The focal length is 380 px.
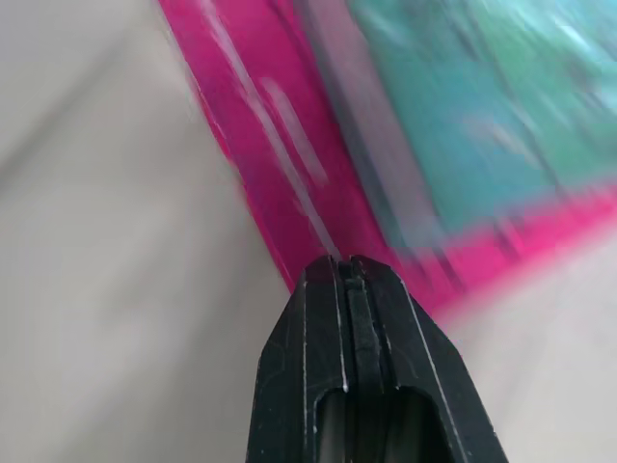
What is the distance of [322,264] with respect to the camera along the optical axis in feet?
0.265

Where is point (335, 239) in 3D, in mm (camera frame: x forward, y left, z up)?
(105, -9, -3)

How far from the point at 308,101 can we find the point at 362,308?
2.85 inches

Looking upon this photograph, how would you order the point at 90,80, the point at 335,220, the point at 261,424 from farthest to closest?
the point at 90,80
the point at 335,220
the point at 261,424

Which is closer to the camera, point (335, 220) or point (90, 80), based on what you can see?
point (335, 220)

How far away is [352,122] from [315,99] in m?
0.015

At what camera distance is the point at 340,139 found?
0.109 meters

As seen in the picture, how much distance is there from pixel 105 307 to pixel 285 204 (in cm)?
6.8

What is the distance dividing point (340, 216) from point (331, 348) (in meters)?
0.051

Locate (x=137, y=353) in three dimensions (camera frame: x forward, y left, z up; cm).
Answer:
(12.0, 5.2, -3.9)

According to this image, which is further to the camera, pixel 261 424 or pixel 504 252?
pixel 504 252

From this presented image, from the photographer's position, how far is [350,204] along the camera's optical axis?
0.106 metres

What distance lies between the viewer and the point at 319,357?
0.195 ft

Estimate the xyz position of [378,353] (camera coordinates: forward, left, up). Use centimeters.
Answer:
(6.1, -1.2, -2.0)

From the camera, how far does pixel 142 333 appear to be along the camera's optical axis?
122 millimetres

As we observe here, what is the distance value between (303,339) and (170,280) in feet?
0.250

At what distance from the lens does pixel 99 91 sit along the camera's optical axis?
138 mm

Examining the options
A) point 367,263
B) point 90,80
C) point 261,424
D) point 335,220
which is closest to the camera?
point 261,424

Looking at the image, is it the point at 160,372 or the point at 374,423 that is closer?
the point at 374,423

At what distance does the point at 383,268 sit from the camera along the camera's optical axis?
0.256ft

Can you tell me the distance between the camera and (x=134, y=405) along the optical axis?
11.6 centimetres

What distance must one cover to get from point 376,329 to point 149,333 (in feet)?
0.280

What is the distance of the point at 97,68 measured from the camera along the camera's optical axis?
139 mm
